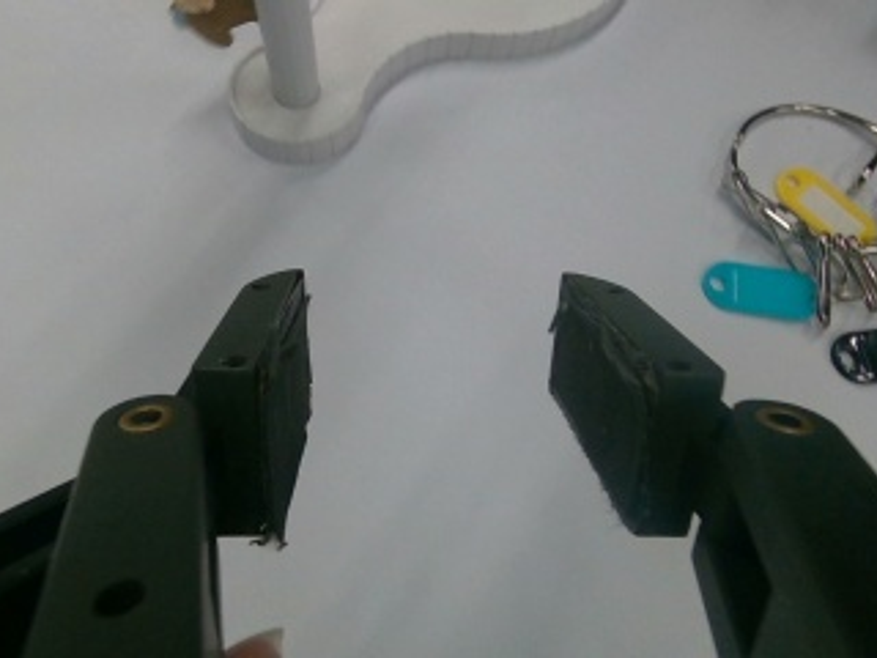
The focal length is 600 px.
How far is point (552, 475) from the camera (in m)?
0.221
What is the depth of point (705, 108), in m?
0.278
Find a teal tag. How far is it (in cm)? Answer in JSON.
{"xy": [746, 289], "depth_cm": 24.5}
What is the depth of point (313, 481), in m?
0.217
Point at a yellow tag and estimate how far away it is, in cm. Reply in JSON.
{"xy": [812, 198], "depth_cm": 26.2}
